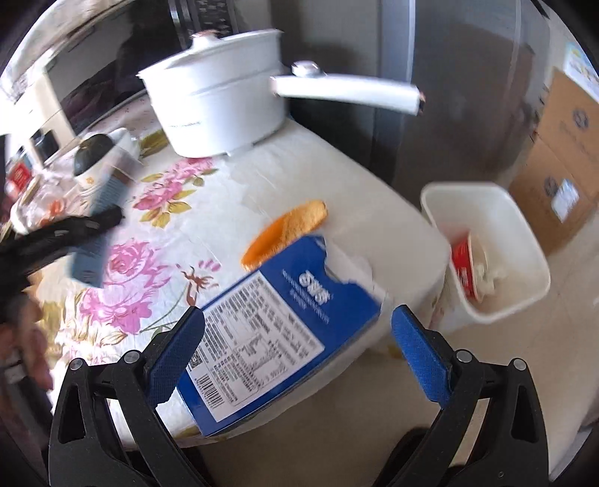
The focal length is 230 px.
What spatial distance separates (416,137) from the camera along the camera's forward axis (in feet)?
1.10

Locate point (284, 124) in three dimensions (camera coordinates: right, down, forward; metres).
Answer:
(-0.027, -0.213, 0.371)

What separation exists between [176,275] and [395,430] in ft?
1.56

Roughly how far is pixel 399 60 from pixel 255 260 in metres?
0.34

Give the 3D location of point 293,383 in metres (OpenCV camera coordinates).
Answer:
(-0.004, 0.089, 0.130)

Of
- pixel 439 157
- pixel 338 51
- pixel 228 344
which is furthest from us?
pixel 439 157

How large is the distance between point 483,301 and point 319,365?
0.44m

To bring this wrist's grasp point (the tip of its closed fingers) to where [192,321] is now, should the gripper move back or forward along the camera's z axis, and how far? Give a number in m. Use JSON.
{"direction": "back", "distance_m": 0.036}

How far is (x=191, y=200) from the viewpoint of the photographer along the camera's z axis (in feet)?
0.93

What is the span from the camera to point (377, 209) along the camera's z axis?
0.781 feet

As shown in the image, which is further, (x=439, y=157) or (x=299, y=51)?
(x=299, y=51)

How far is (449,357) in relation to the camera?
0.06m

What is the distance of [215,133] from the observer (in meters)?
0.29

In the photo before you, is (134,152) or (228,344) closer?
(228,344)

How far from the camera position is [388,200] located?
24.5cm

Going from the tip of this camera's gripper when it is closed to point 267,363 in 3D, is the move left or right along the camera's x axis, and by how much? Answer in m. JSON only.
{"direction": "left", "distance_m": 0.022}

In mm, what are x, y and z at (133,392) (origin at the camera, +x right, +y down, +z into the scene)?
(-49, 44, 44)

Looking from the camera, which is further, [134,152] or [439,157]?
[439,157]

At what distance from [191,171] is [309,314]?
29.4 centimetres

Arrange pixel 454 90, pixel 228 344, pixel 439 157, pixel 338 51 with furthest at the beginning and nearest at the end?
pixel 439 157
pixel 338 51
pixel 454 90
pixel 228 344

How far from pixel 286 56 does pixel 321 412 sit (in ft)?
3.11

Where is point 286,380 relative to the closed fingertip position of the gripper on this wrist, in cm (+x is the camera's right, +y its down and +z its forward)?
(-0.9, 5.2, 0.2)

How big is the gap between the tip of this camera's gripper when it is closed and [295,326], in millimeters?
31

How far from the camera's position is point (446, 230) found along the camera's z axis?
0.40 meters

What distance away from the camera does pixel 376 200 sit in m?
0.25

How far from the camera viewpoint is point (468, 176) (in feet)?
1.76

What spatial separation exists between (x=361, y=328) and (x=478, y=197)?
1.206 feet
